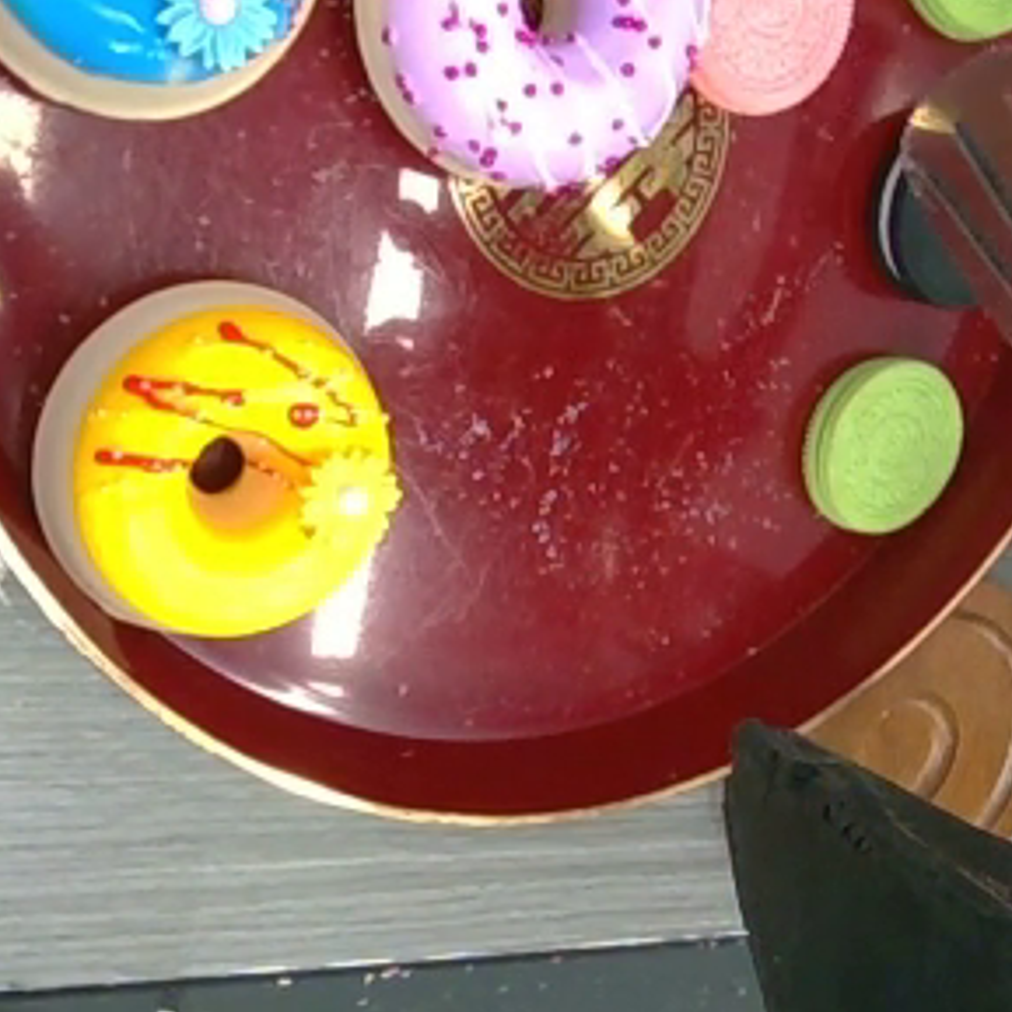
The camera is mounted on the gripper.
Treated as a south-up map, would the green macaron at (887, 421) lie to the south of the blue donut at (162, 8)?
no
If the yellow donut at (218, 484) were pulled directly toward the green macaron, would it move to the right or left in the image?
right
Sweeping your eyes across this photo in one direction, from which side, right or left, should you start so that the green macaron is seen before the yellow donut at (218, 484)?
right
Of the statements the blue donut at (162, 8) is nearer or the green macaron is nearer, regarding closeness to the lens, which one is an error?
the green macaron is nearer
Lowering the maximum range of a depth filter until one of the green macaron or the blue donut at (162, 8) is dropped, which goes first?
the green macaron
Moving sideways, through which edge could the blue donut at (162, 8) leave the frame after the shorter trip: left or right?
left
